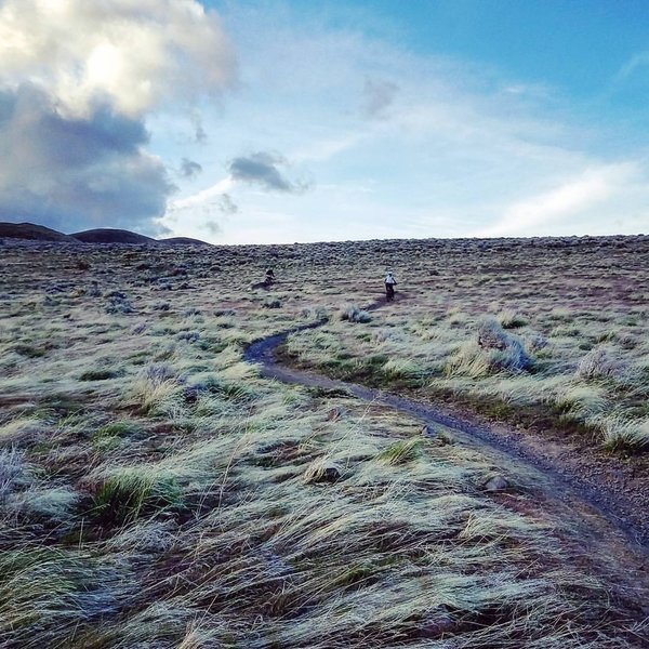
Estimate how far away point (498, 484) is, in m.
4.80
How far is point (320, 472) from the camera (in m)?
4.82
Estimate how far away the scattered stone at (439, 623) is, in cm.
276.4
